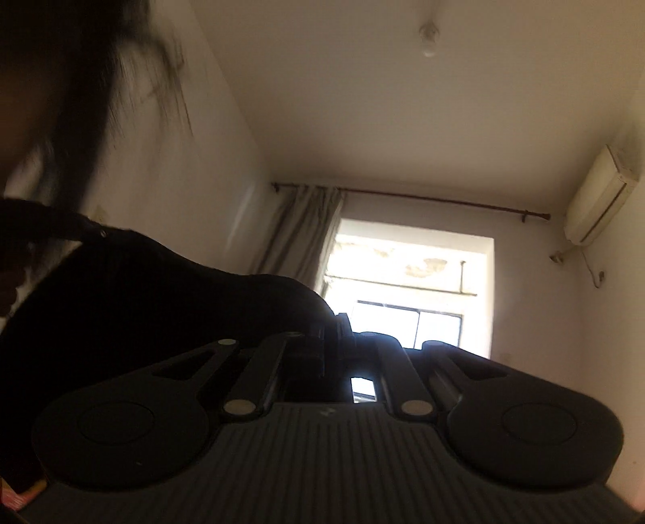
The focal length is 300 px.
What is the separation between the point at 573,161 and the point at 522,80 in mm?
725

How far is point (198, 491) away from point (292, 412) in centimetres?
2.7

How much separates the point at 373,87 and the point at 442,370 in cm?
179.9

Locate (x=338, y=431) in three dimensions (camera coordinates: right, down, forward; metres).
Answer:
(0.002, 0.034, 0.052)

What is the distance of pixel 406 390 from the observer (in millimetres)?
64

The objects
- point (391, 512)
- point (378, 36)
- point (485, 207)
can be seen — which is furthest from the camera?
point (485, 207)

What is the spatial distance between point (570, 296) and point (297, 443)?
7.010 ft

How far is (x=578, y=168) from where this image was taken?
4.771 ft

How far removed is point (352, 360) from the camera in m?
0.092

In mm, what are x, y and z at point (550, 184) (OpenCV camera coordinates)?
(1594, -525, 1681)

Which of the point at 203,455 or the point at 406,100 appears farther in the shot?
the point at 406,100

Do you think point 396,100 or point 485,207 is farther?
point 485,207

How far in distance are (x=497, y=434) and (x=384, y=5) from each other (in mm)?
1632

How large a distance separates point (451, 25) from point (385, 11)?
33.3 centimetres

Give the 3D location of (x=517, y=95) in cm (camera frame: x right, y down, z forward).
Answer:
(105.3, -90.4, 124.1)

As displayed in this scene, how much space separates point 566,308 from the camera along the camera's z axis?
4.751 feet

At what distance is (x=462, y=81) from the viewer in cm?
131.1

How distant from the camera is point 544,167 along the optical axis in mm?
1587

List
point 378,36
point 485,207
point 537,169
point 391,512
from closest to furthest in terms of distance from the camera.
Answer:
point 391,512 → point 378,36 → point 537,169 → point 485,207

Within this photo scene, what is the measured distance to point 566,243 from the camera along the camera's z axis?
1675mm

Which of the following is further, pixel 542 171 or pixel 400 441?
pixel 542 171

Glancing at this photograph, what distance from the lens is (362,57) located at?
1.366 meters

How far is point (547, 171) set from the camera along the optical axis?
5.257 feet
